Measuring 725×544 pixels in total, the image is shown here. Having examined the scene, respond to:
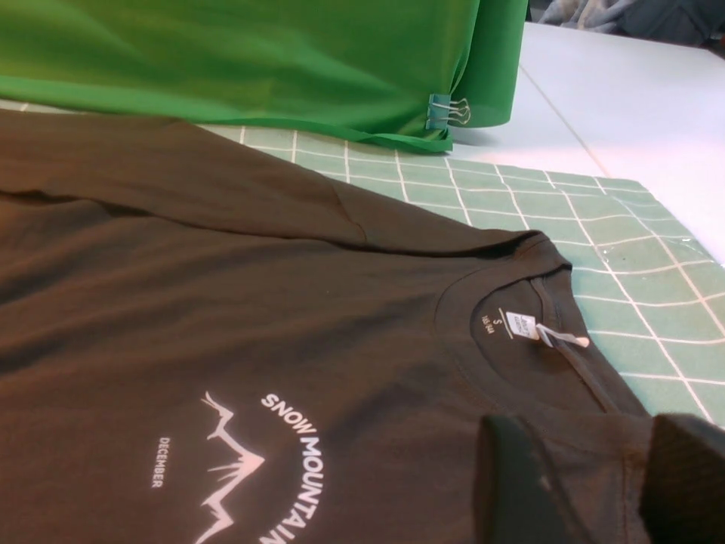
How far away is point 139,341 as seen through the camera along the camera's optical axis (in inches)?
14.34

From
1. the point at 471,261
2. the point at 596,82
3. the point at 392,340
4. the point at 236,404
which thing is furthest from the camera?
the point at 596,82

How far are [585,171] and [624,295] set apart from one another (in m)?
0.232

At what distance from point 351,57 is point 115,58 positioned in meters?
0.215

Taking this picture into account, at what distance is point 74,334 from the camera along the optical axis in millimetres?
360

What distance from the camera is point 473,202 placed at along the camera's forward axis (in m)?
0.597

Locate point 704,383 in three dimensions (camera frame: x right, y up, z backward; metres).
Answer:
(0.208, -0.068, -0.424)

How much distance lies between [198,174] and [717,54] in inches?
43.59

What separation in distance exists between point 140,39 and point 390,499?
48.8 centimetres

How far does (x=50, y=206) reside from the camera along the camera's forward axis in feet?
1.500

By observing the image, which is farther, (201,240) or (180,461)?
(201,240)

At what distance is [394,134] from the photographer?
0.671 meters

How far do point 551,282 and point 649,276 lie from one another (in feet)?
0.292

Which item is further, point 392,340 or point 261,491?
point 392,340

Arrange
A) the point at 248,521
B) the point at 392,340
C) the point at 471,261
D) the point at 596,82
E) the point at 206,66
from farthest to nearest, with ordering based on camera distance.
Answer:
the point at 596,82, the point at 206,66, the point at 471,261, the point at 392,340, the point at 248,521

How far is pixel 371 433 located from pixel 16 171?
337 mm

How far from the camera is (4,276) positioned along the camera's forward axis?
15.35 inches

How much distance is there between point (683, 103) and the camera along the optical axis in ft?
3.127

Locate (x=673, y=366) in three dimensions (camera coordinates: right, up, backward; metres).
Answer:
(0.194, -0.059, -0.435)

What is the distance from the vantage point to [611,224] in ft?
1.922

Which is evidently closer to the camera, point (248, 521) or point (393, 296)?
point (248, 521)

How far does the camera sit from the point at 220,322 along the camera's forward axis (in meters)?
0.390

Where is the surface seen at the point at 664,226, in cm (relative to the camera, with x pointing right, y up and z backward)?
(25.5, 3.8, -58.9)
